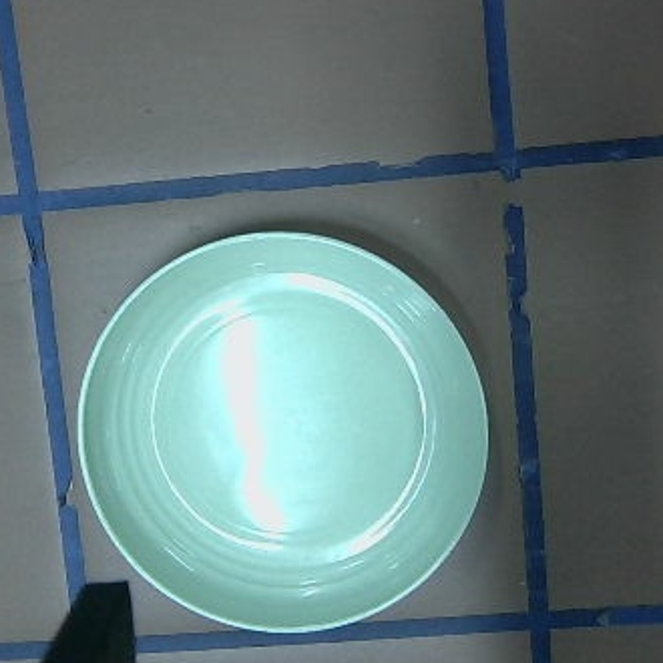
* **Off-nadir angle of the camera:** 12 deg
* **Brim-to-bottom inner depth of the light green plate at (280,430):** 0.014 metres
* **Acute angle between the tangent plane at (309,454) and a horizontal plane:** 1 deg
